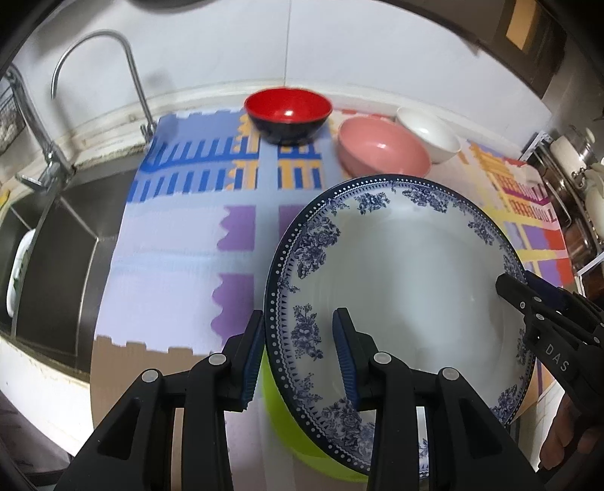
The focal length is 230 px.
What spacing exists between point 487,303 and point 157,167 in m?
0.407

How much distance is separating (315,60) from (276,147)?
17.6 cm

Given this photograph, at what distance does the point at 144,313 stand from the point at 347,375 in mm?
195

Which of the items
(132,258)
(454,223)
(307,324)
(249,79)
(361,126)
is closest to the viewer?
(307,324)

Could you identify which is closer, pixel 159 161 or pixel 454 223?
pixel 454 223

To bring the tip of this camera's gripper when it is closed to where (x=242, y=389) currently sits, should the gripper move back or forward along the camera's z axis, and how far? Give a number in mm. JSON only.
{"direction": "back", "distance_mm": 62}

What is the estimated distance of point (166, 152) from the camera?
0.932ft

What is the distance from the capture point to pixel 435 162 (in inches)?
12.14

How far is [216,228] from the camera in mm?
228

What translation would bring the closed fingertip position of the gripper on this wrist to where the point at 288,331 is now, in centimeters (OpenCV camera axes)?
(-0.5, 0.1, -2.3)

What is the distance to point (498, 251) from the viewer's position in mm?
144

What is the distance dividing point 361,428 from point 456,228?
0.162 meters

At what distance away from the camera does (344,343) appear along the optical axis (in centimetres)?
9.0

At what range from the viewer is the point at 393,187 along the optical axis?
162 millimetres

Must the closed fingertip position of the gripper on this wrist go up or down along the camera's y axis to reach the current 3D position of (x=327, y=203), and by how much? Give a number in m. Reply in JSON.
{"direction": "up", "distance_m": 0.070}

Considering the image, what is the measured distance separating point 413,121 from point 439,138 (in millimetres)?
58

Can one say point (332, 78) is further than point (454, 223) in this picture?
Yes

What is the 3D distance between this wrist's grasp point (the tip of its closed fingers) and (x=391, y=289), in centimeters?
6.1

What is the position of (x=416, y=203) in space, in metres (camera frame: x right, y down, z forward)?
(0.092, -0.042, 0.162)

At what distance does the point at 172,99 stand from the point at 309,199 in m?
0.318

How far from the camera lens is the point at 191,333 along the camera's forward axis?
17.8 cm

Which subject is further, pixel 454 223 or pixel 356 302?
pixel 454 223

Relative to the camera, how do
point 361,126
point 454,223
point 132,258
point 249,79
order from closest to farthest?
point 454,223 < point 132,258 < point 361,126 < point 249,79

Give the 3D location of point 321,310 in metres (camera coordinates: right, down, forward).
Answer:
(0.011, 0.028, 0.118)

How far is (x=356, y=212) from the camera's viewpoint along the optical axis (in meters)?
0.152

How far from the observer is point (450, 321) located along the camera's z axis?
13.1 cm

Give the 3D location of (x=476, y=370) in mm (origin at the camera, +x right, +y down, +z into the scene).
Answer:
(122, 78, 111)
